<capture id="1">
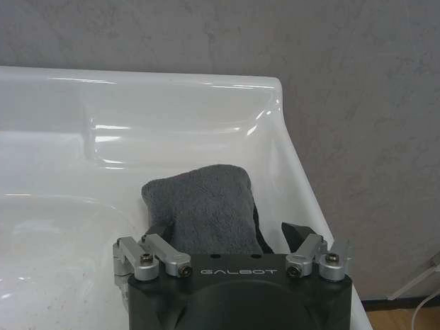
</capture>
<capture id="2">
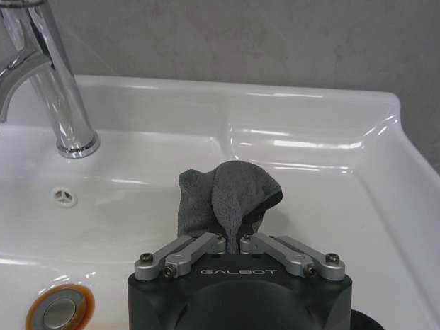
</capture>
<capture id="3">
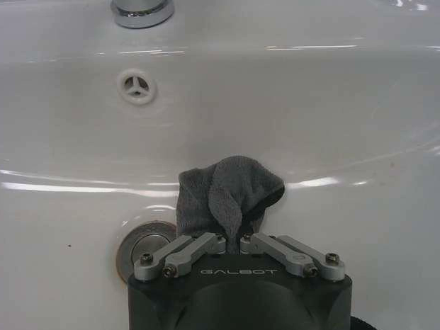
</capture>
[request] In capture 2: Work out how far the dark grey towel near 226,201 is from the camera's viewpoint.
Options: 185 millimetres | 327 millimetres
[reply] 185 millimetres
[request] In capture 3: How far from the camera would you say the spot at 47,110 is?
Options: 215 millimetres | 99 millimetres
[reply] 215 millimetres
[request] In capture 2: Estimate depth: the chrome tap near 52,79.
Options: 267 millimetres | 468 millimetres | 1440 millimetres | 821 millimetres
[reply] 267 millimetres
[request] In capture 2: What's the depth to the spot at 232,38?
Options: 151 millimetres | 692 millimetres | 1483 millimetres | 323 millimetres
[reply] 323 millimetres
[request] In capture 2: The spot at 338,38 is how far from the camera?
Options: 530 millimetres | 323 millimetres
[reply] 323 millimetres
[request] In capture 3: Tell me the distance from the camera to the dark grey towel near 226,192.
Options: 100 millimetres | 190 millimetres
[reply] 190 millimetres
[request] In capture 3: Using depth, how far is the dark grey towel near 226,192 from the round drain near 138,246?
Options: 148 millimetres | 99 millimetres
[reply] 99 millimetres
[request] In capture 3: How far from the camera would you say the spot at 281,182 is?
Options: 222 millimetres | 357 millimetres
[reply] 222 millimetres
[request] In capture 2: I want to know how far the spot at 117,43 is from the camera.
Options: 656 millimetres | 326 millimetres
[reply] 326 millimetres
